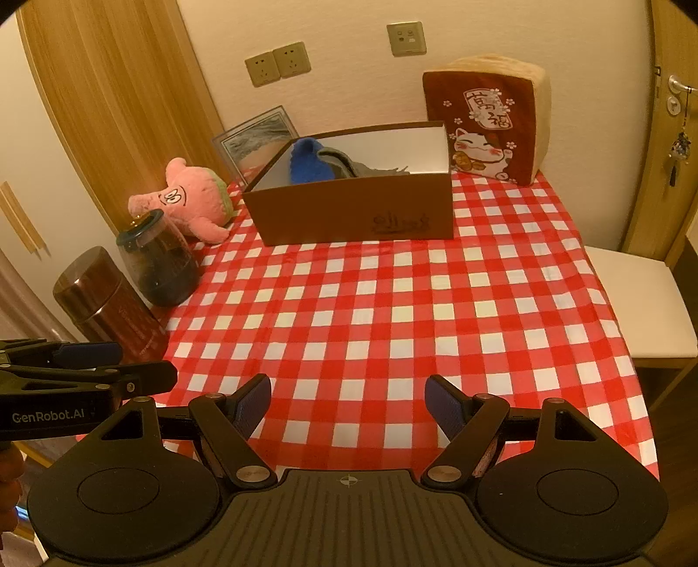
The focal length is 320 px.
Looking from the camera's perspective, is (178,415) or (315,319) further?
(315,319)

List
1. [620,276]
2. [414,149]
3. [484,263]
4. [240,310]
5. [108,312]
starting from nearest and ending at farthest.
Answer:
[108,312], [484,263], [240,310], [414,149], [620,276]

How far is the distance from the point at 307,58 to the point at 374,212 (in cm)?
53.4

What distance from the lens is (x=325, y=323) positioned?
17.14 inches

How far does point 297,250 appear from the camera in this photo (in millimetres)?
562

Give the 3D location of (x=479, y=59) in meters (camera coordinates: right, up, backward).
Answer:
(0.272, 0.504, -0.504)

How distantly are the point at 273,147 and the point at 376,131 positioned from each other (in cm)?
30.3

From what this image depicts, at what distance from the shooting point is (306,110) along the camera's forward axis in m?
0.773

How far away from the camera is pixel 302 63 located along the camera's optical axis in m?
0.670

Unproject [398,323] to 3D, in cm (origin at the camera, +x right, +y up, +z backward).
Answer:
(6.2, -2.8, -40.8)

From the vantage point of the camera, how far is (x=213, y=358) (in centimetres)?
43.4

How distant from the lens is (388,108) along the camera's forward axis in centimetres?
74.1

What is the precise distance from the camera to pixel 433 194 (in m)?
0.438

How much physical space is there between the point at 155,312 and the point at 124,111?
432mm

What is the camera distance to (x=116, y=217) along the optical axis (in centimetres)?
49.6

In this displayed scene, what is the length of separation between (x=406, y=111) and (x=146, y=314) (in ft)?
2.483

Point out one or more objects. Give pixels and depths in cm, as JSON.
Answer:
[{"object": "brown cardboard box", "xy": [356, 214], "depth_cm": 49.7}, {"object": "maroon lucky-cat cushion", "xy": [487, 117], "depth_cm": 49.8}, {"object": "pink plush toy", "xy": [191, 202], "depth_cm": 58.1}]
